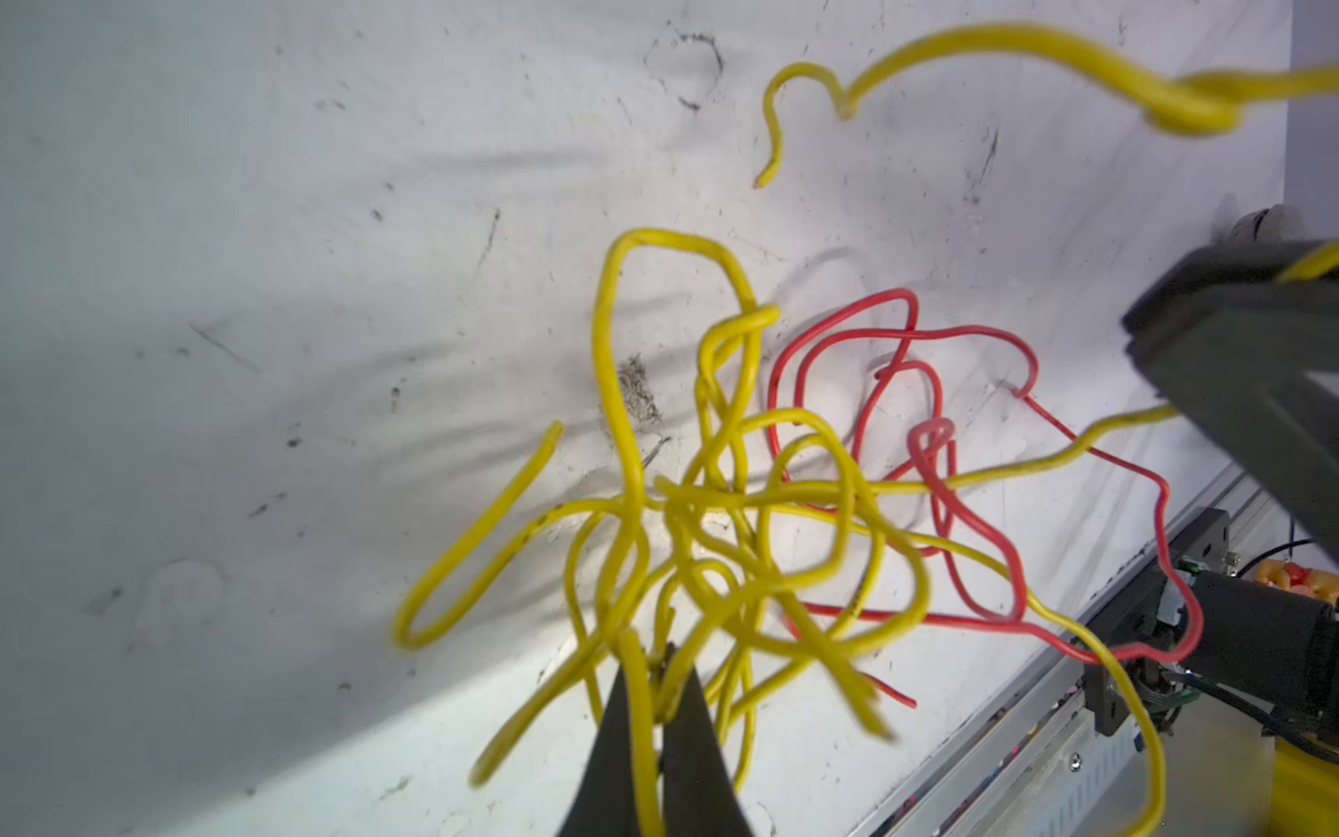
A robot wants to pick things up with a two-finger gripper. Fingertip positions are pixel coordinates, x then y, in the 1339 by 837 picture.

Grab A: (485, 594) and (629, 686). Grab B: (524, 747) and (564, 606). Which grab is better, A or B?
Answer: A

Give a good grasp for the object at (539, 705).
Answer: [[485, 652], [597, 697]]

